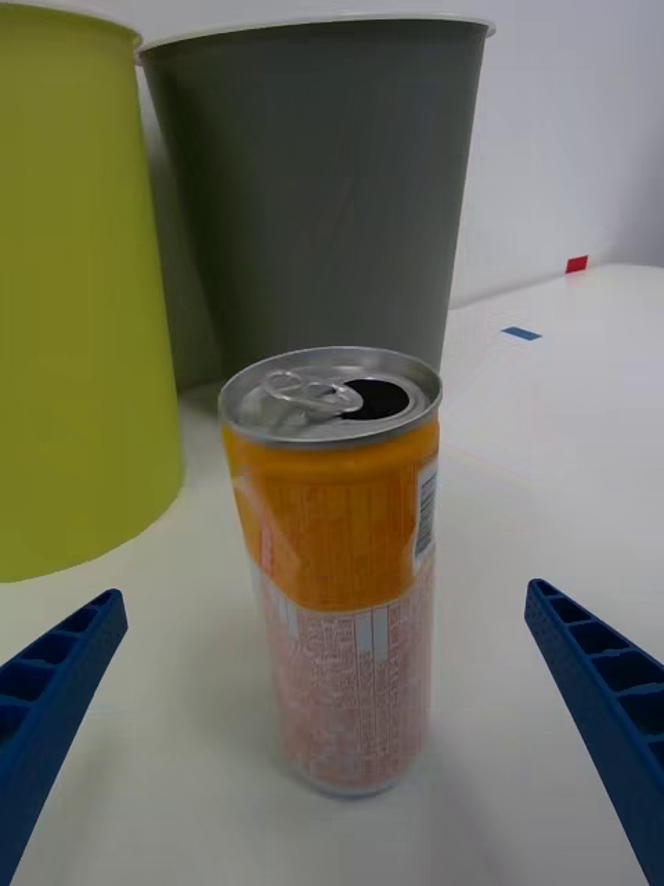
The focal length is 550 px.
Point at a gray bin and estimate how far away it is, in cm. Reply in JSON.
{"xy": [327, 194], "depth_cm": 27.7}
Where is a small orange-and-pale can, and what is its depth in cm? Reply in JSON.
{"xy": [340, 566], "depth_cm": 12.0}
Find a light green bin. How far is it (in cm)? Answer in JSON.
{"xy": [68, 290], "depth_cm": 22.0}
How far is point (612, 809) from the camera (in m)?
0.159
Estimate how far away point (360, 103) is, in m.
0.254
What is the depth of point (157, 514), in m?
0.305
